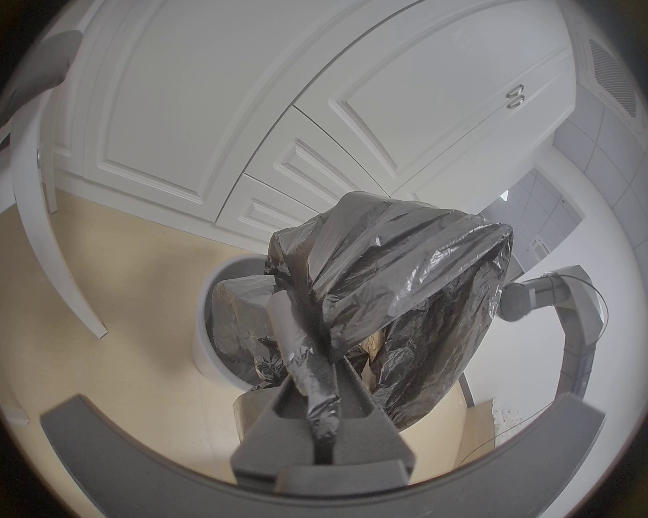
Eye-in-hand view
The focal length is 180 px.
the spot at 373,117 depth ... 32.6 centimeters
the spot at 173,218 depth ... 39.6 centimeters
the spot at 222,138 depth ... 28.3 centimeters
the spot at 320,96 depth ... 26.9 centimeters
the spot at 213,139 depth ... 27.8 centimeters
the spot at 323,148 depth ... 36.3 centimeters
